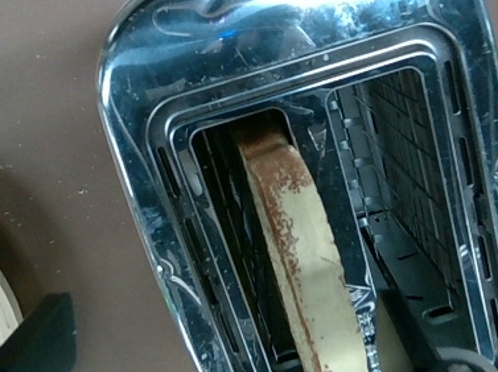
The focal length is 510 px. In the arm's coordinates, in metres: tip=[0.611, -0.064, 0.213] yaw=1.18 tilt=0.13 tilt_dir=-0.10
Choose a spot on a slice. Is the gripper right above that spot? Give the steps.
Slice: at (307, 267)
Going straight down, the gripper lands at: (227, 240)
Gap right in the picture ≈ 0.026 m
Gap up in the picture ≈ 0.010 m, ignoring height (the point only appears below the landing spot because of the viewpoint)
Picture right, in the arm's axes = (cos(yaw), sin(yaw)) = (cos(1.18), sin(1.18)) = (0.381, 0.925)
Picture up, in the arm's axes = (-sin(yaw), cos(yaw)) = (-0.925, 0.381)
Move = gap right × picture right + gap up × picture up = 0.026 × (0.381, 0.925) + 0.010 × (-0.925, 0.381) = (0.001, 0.028) m
New position = tip + move = (0.611, -0.064) + (0.001, 0.028) = (0.612, -0.036) m
Distance to move = √(0.001² + 0.028²) = 0.028 m
Lined up (within 0.02 m)? 0.028 ≥ 0.02, so no
